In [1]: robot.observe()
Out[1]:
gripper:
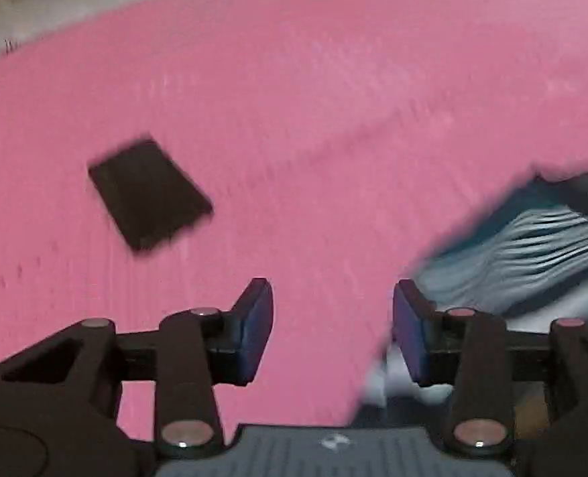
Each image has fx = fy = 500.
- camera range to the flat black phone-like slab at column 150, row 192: 16.9 in.
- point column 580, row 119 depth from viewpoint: 15.5 in.
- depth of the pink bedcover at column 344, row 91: 19.7 in.
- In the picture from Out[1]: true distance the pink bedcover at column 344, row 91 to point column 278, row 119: 3.1 in.
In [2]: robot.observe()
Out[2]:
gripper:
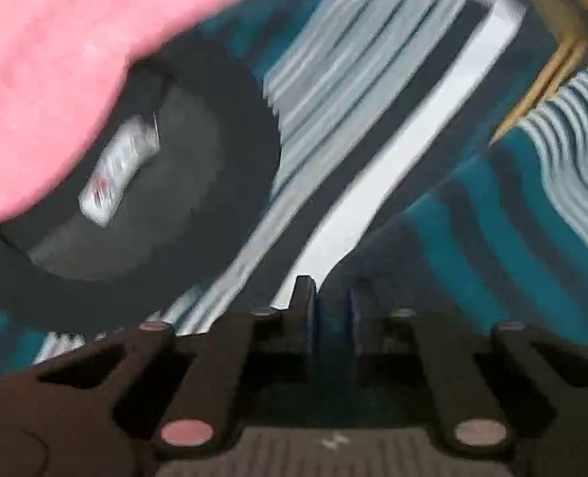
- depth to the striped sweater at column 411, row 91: 8.7 in.
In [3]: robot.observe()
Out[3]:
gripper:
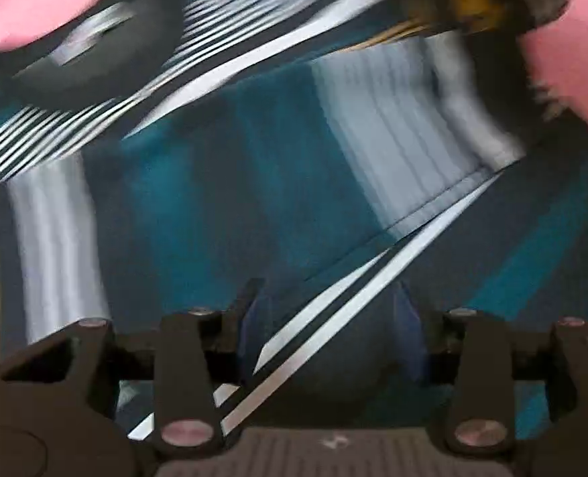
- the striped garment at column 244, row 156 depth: 11.7 in.
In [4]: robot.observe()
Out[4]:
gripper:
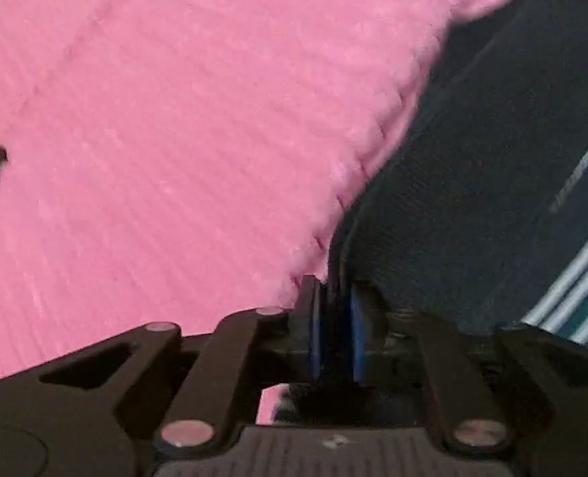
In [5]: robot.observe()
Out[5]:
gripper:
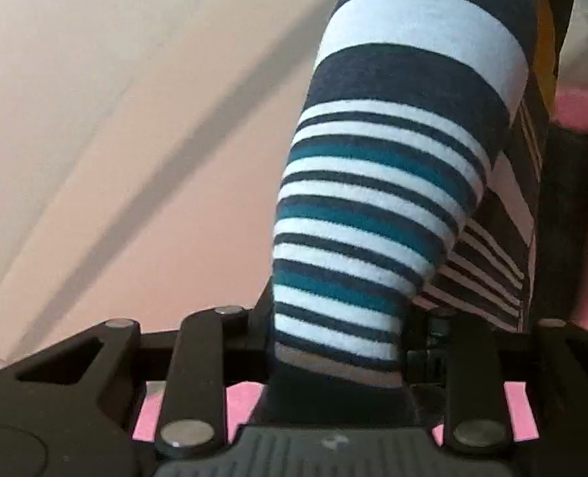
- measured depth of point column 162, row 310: 42.0 in.
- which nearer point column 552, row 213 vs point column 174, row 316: Point column 552, row 213.
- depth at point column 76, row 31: 26.7 in.
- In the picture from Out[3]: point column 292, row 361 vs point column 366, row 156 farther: Point column 366, row 156.
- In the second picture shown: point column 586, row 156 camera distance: 7.1 in.
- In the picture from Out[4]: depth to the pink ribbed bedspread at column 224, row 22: 14.6 in.
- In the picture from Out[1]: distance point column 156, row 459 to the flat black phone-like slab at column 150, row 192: 15.1 in.
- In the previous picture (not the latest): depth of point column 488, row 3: 10.3 in.
